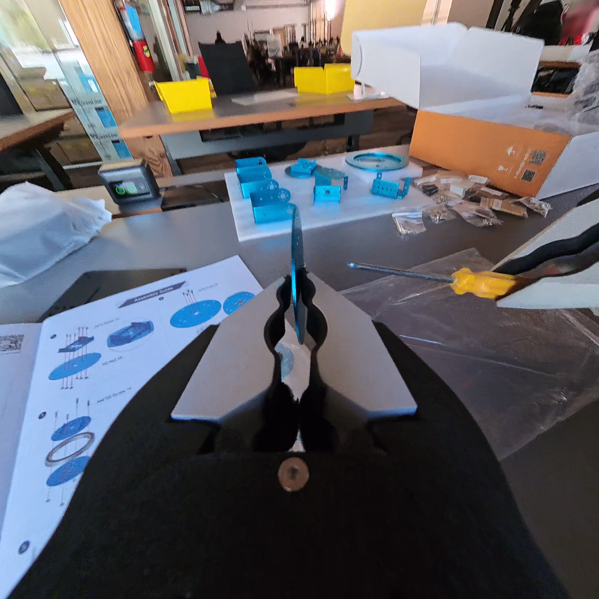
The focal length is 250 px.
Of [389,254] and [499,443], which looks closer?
[499,443]

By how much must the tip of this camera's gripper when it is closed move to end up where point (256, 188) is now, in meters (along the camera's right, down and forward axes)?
(-0.074, -0.177, 0.281)

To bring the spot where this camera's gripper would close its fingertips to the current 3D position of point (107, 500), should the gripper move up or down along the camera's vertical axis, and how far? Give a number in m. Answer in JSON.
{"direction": "down", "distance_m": 0.054}

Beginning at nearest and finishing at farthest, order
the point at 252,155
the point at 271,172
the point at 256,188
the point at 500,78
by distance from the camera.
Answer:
the point at 256,188
the point at 271,172
the point at 500,78
the point at 252,155

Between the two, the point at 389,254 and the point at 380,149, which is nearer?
the point at 389,254

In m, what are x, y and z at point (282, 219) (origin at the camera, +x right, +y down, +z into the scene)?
(-0.026, -0.119, 0.375)

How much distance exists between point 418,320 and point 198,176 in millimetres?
535

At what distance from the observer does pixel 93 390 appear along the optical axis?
7.83 inches

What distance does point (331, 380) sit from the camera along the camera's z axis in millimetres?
74

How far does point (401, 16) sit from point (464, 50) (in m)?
0.498

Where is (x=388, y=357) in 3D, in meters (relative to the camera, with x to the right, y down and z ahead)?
(0.029, 0.019, 0.081)

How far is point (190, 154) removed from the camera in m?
1.083

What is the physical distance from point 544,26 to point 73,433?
4.818 meters

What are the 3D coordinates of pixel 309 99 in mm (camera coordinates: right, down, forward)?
(45, -943, 1188)

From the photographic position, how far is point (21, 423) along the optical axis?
182 mm

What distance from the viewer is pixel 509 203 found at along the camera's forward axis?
372 mm

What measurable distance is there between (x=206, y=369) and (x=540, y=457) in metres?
0.207

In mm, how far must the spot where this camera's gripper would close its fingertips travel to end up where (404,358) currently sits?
86

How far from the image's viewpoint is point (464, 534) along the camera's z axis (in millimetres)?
42

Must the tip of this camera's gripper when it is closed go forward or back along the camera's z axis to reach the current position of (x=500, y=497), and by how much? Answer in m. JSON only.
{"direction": "back", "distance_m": 0.103}

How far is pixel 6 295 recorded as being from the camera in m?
0.291

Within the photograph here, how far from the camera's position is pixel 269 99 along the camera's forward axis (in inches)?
49.79

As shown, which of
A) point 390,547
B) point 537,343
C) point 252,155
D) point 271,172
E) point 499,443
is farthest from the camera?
point 252,155

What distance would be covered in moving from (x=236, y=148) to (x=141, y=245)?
97.5 cm

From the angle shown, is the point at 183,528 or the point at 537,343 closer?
the point at 183,528

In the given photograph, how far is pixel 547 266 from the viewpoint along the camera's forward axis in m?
0.275

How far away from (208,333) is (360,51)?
2.718ft
